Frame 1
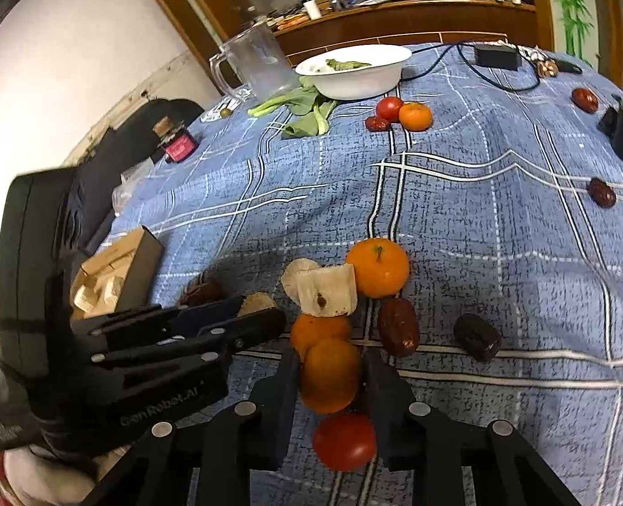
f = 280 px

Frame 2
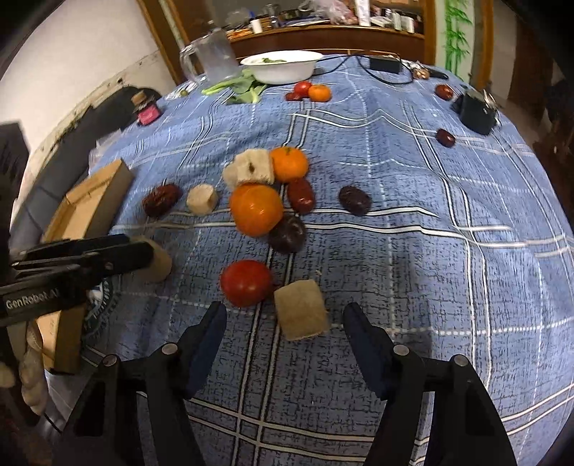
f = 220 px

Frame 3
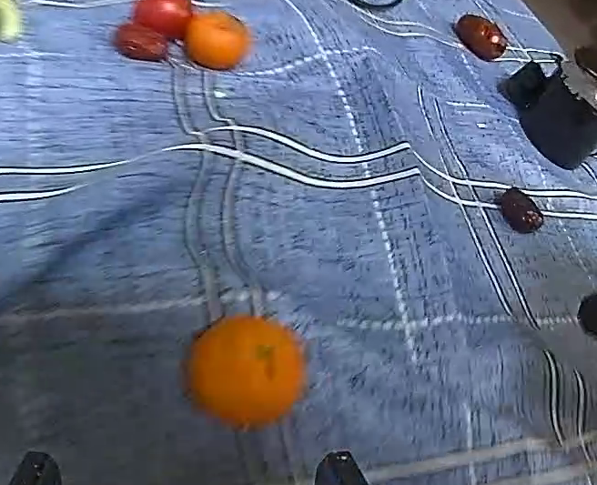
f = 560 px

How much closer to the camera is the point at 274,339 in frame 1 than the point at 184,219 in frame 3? 43 millimetres
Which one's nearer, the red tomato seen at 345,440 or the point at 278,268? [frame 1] the red tomato seen at 345,440
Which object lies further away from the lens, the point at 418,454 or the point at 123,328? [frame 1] the point at 123,328
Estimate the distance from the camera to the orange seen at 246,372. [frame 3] ~162 millimetres
